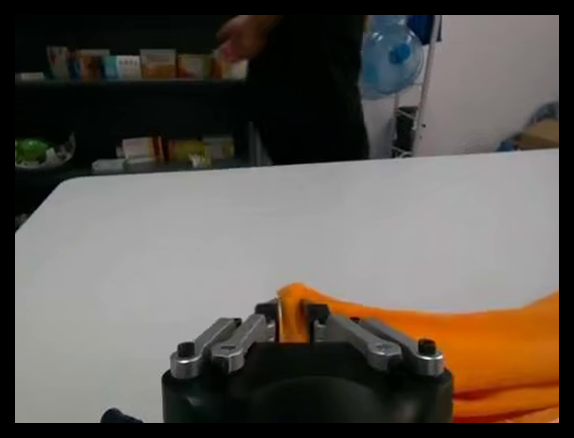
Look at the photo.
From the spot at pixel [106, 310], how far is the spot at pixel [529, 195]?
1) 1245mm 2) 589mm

2

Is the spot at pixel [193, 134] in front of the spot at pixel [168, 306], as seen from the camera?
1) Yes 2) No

2

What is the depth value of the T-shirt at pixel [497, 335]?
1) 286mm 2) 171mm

1

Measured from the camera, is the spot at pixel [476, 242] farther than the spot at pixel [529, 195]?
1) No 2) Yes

1

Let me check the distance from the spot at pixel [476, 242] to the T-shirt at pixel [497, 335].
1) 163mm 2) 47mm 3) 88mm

1

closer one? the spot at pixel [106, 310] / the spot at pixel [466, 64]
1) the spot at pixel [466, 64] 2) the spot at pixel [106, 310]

2

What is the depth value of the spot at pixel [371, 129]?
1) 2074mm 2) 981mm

1

